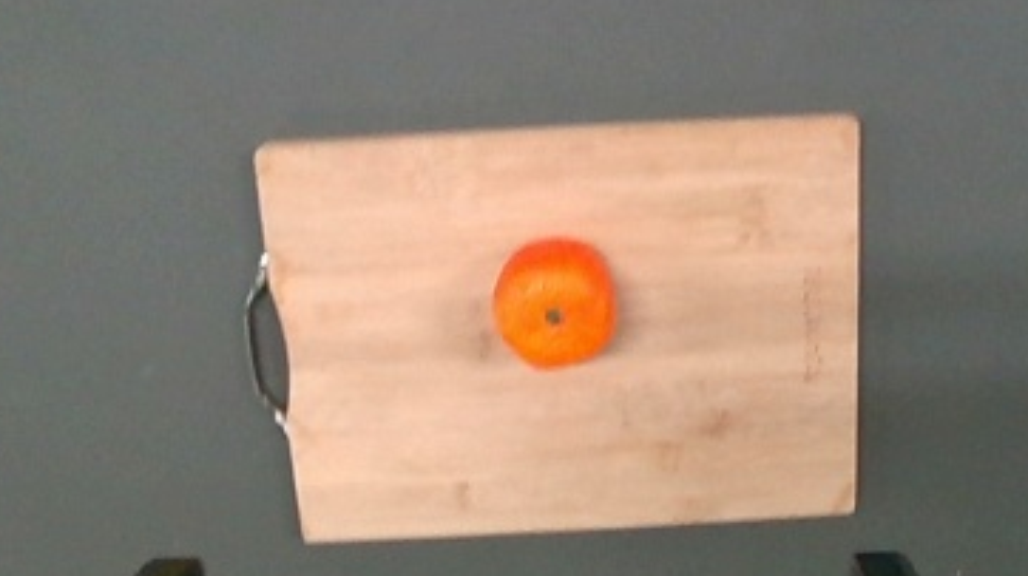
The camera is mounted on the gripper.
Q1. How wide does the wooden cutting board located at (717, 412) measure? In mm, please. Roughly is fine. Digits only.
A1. 323

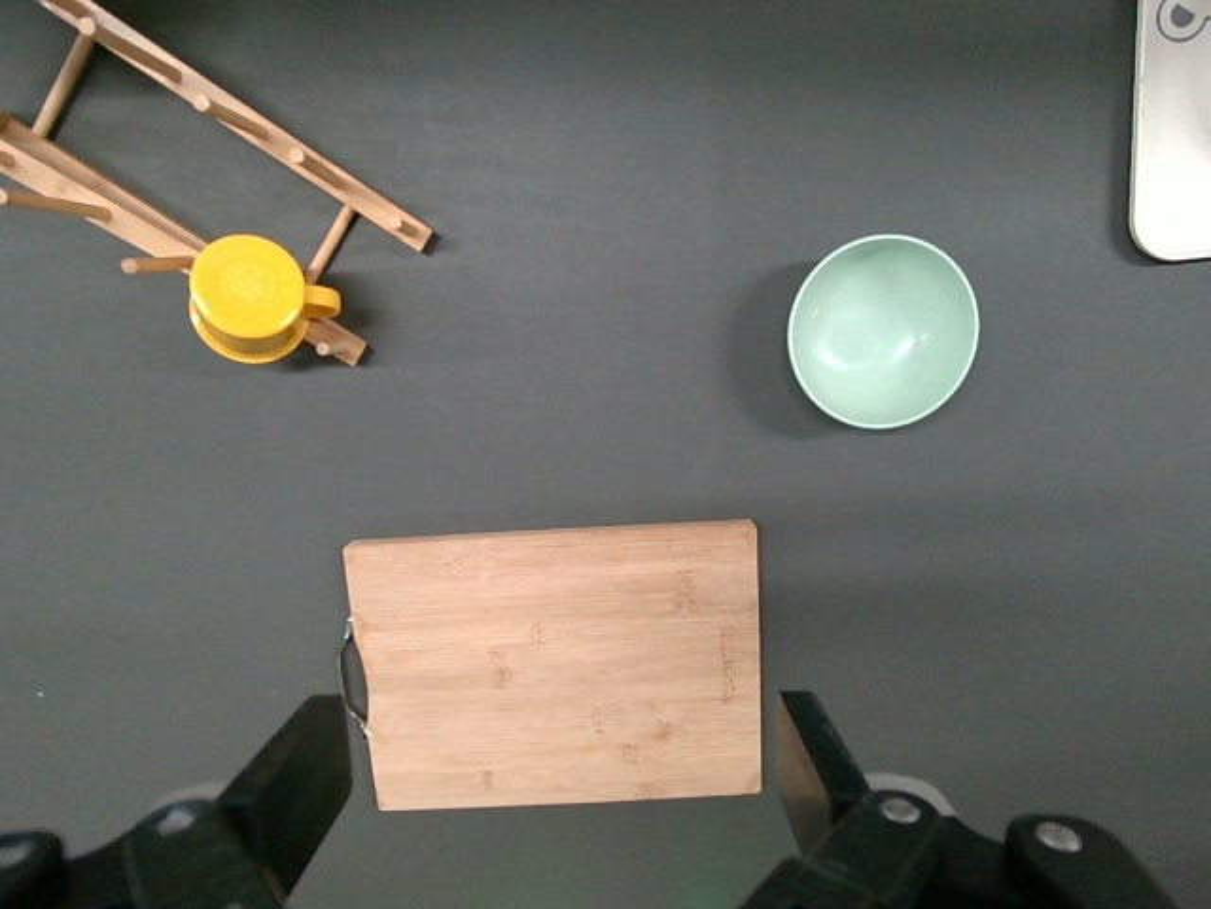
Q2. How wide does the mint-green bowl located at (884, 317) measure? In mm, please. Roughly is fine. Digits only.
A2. 134

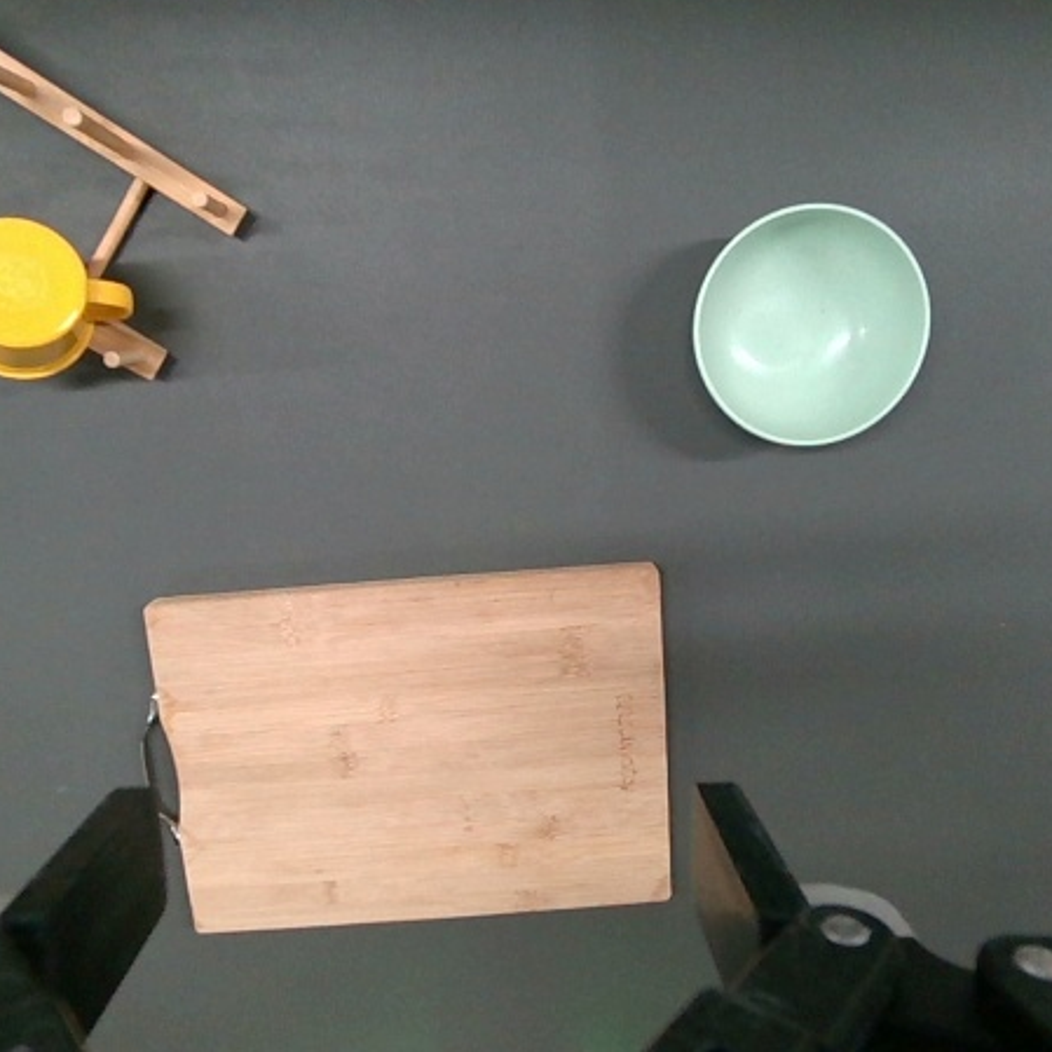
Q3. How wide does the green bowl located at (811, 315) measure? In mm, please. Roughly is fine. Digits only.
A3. 132

